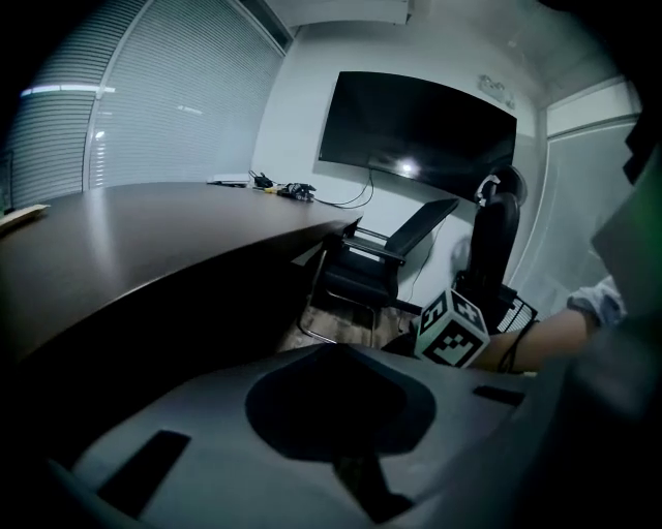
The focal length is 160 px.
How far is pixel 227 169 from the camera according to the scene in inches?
40.51

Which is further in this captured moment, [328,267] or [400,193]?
[400,193]

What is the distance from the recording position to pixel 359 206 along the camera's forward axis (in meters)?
1.064

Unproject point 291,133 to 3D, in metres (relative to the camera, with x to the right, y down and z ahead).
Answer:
(-0.356, -1.105, 1.050)

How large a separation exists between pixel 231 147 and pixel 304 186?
0.964m

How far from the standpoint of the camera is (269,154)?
1.158 meters

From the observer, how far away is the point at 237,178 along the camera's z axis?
2.841 feet

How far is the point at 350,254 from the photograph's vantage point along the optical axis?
3.445ft

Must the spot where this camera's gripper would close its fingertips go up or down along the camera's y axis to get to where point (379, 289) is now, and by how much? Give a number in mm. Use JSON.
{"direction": "down", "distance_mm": 62}

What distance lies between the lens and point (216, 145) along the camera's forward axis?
2.737 feet

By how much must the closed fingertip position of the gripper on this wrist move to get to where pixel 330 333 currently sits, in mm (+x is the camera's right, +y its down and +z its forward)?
(-30, 386, 860)

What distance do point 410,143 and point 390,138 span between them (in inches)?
4.83

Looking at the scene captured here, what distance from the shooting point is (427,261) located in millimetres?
1054

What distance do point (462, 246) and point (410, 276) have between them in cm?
45.3

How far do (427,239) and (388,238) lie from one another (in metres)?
0.288

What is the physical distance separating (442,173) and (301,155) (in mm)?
1024

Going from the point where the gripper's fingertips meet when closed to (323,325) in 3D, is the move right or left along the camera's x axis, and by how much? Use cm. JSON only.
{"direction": "left", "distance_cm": 8.0}

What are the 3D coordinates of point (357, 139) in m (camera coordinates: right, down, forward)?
(0.150, -0.808, 0.836)

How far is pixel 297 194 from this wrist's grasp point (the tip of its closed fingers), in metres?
0.662

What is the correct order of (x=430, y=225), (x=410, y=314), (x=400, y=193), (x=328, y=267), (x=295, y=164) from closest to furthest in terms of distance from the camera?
(x=430, y=225)
(x=328, y=267)
(x=400, y=193)
(x=295, y=164)
(x=410, y=314)

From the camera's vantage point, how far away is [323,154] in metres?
0.930

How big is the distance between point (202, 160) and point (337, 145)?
97.2 cm

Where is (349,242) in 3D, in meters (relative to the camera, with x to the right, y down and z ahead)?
(0.064, -0.100, 0.654)

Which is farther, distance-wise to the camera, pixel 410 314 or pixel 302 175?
pixel 410 314

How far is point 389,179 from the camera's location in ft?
3.098

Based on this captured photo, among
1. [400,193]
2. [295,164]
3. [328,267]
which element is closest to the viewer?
[328,267]
